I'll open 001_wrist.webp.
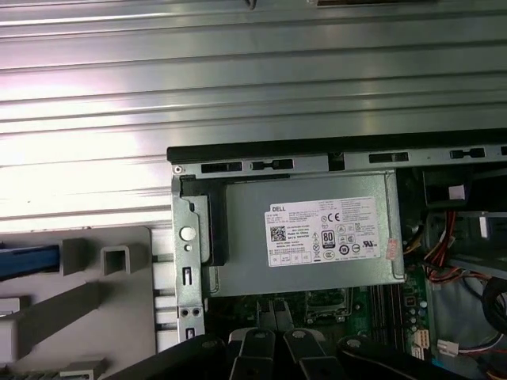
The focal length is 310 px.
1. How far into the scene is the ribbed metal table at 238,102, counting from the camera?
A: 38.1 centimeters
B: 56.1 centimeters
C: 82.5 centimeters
A
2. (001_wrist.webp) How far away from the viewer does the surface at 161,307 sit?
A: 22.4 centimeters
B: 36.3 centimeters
B
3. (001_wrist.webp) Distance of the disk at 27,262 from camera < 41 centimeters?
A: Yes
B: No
A
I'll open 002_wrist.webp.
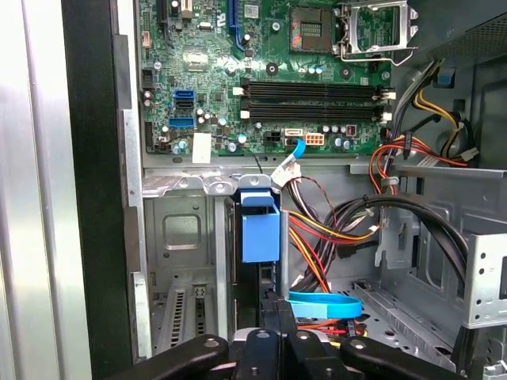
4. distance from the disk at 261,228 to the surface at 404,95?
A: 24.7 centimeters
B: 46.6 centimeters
A
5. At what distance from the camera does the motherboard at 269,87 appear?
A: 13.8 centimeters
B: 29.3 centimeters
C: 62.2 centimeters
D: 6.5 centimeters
B
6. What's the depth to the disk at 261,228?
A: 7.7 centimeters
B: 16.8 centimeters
B
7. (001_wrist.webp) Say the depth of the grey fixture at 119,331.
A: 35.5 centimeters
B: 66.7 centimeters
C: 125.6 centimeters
A
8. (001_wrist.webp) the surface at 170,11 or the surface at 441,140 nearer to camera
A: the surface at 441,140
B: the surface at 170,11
A
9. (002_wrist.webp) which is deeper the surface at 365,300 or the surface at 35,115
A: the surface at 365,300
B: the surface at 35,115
A
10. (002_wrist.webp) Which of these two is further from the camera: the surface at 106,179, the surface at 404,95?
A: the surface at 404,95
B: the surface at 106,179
A
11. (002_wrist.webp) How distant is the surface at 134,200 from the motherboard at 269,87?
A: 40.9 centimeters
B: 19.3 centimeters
B
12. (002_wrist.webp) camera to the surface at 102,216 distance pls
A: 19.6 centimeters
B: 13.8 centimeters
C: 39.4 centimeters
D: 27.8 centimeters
B
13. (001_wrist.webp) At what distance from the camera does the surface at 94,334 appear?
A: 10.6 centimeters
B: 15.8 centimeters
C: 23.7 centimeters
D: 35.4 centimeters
D
